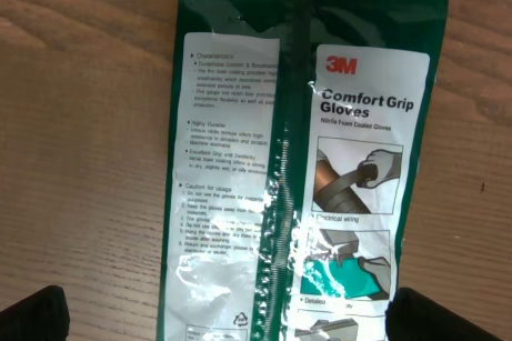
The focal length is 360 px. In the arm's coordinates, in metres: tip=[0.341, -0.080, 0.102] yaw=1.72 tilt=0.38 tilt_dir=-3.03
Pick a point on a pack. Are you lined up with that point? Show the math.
Pack: pixel (307, 53)
Spot straight below the gripper: (219, 228)
Error right in the image ≈ 0.043 m
Error up in the image ≈ 0.091 m
Image right, in the arm's axes = (cos(yaw), sin(yaw)) = (cos(1.72), sin(1.72)) = (-0.149, 0.989)
Image up, in the arm's axes = (-sin(yaw), cos(yaw)) = (-0.989, -0.149)
Move = error right * image right + error up * image up = 0.043 * (-0.149, 0.989) + 0.091 * (-0.989, -0.149) = (-0.096, 0.029) m
Goal = tip + move = (0.341, -0.080) + (-0.096, 0.029) = (0.245, -0.051) m
Length of the move = sqrt((-0.096)^2 + 0.029^2) = 0.100 m
Lined up (within 0.02 m)? 0.100 >= 0.02, so no
